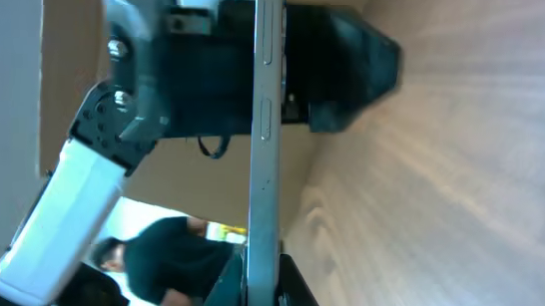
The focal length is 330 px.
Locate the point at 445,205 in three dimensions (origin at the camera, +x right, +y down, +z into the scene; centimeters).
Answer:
(19.1, 5.8, 36.1)

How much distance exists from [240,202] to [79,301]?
1.989 feet

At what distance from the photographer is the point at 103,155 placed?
0.251m

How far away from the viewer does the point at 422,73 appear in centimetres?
47.1

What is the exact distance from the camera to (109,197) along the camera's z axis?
270 millimetres

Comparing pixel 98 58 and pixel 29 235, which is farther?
pixel 98 58

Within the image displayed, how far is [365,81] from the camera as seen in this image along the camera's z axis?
0.139 m

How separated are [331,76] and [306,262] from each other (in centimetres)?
65.1

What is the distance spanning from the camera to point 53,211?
0.268 meters

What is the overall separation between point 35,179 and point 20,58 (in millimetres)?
1004

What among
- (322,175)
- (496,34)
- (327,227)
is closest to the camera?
(496,34)

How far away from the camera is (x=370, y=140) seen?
581mm

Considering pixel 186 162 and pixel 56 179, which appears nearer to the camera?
pixel 56 179

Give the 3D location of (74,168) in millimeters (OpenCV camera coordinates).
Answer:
(-160, 13, 256)

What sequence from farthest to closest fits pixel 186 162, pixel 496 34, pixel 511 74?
pixel 186 162
pixel 496 34
pixel 511 74

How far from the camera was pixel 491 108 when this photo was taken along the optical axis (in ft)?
1.092

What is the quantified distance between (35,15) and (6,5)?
0.193 metres

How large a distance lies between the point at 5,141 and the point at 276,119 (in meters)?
3.306

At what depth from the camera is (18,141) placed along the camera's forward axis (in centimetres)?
258.2

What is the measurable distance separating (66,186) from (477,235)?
37.2cm

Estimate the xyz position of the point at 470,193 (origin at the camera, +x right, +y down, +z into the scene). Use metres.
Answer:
(0.200, 0.041, 0.331)

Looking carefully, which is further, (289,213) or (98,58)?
(289,213)

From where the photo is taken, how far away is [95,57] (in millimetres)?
822
